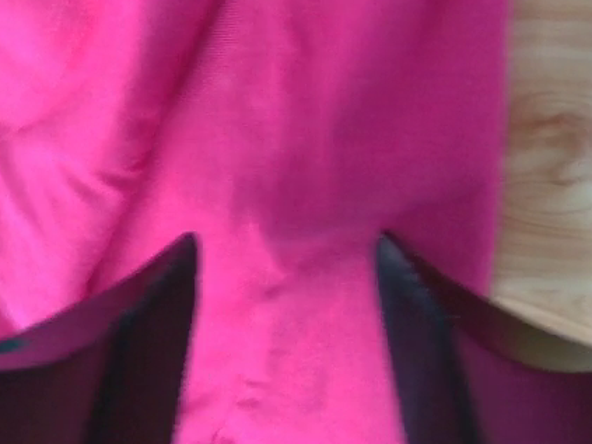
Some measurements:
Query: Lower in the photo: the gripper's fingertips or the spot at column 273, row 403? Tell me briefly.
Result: The spot at column 273, row 403 is lower in the photo.
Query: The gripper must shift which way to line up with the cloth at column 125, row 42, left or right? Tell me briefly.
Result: For the cloth, it's left.
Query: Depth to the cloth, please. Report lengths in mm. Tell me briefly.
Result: The cloth sits about 149 millimeters away.
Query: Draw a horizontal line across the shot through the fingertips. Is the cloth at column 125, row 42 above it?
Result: Yes.
